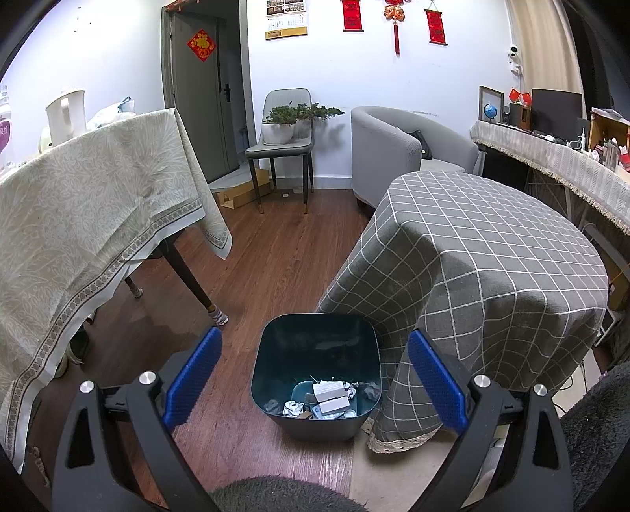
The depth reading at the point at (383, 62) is 123.0 centimeters.
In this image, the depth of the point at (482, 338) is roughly 21.7 centimeters.
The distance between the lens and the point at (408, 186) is 41.9 centimeters.
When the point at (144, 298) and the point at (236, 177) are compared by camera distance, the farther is the point at (236, 177).
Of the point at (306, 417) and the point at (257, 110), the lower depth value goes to the point at (306, 417).
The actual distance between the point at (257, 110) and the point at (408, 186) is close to 165.9 centimeters.
